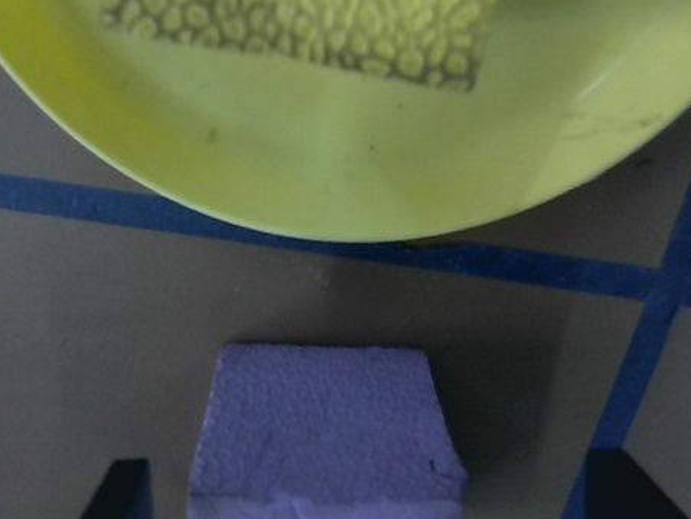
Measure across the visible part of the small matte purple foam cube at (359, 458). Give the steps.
Physical size ≈ 5.9 cm
Endpoints: (194, 458), (457, 458)
Apparent size = 457 - 194 = 263 px
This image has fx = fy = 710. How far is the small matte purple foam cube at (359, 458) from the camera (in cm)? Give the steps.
Distance = focal length × physical size / apparent size = 710 × 5.9 / 263 = 15.9 cm
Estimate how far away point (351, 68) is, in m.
0.109
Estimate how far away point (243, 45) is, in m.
0.108
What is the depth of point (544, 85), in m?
0.169
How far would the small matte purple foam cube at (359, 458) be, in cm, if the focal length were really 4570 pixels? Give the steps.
Distance = focal length × physical size / apparent size = 4570 × 5.9 / 263 = 102.5 cm
